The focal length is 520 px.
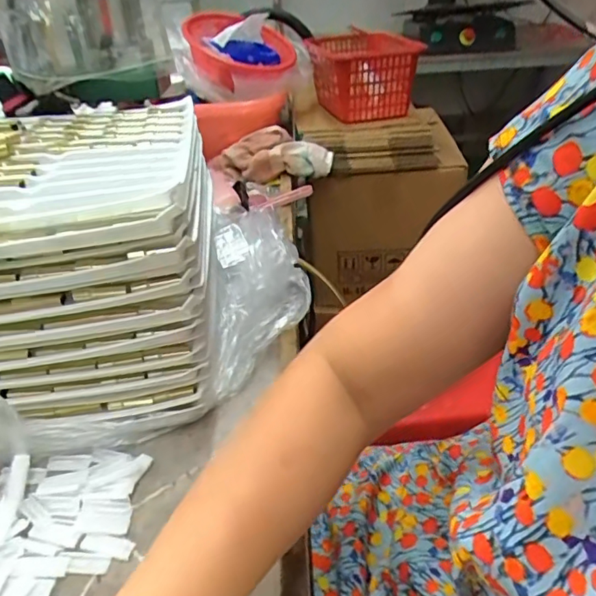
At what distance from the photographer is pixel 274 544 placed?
0.296 m

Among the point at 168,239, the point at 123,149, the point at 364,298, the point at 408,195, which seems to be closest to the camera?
the point at 364,298

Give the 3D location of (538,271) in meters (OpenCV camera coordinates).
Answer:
(0.119, -0.013, 0.255)

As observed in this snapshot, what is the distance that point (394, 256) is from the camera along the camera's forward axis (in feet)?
3.595

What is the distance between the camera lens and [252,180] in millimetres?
946

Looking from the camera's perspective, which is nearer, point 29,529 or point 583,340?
point 583,340

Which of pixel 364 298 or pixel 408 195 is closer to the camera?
pixel 364 298

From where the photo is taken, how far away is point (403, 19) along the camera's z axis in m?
2.046

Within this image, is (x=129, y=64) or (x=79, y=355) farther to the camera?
(x=129, y=64)

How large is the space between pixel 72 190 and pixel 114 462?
23.6 centimetres

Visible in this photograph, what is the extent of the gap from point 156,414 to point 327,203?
0.607m

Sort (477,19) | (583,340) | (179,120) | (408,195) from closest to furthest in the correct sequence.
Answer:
(583,340) → (179,120) → (408,195) → (477,19)

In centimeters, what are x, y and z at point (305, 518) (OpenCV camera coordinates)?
(0.5, 13.2, 30.9)

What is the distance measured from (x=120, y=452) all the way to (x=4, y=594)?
13.3cm

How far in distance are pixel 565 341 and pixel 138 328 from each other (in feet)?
1.056

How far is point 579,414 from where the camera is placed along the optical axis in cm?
21.4

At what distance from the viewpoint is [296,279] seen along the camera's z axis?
60.3 centimetres

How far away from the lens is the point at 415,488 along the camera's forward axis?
0.437 metres

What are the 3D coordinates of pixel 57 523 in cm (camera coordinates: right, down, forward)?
(-19.2, 18.0, 41.2)

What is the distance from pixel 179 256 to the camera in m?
0.402

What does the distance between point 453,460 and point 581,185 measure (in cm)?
29.1

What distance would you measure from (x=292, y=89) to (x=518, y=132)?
85.5 cm

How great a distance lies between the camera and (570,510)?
0.215 m
